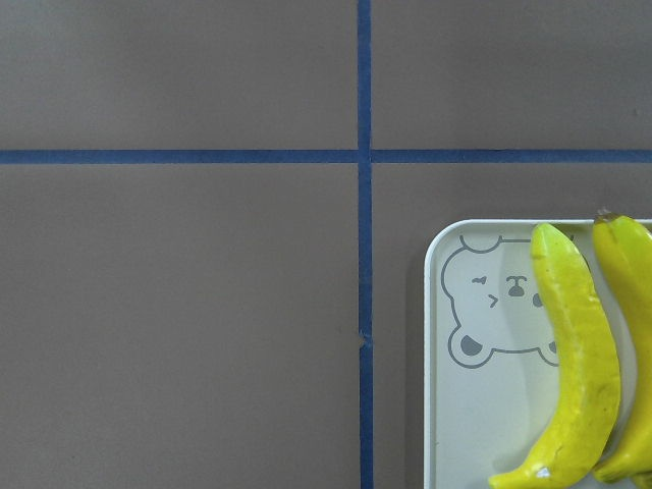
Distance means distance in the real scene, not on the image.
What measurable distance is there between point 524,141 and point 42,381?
0.397 m

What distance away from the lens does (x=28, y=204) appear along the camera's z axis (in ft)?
1.122

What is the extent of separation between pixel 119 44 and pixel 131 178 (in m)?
0.097

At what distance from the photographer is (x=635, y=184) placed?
359 mm

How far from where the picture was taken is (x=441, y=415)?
0.354 m

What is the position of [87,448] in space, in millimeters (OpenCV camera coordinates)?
(-176, 148, 347)

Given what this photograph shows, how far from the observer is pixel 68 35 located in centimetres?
34.0

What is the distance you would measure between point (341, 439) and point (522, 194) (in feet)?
0.749

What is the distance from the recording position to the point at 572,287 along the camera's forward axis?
0.325 meters

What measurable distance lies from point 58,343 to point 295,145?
22.6cm

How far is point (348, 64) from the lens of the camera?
0.348 metres

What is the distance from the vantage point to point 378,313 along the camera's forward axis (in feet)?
1.159

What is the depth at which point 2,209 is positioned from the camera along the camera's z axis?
34.1cm

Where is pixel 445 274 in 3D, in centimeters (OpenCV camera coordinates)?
(8.9, 2.0, 35.2)

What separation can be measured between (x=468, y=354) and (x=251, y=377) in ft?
0.533

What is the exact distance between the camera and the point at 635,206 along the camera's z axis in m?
0.360

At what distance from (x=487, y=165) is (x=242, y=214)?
0.608ft

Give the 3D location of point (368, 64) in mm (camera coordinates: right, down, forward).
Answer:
(31, -134, 349)
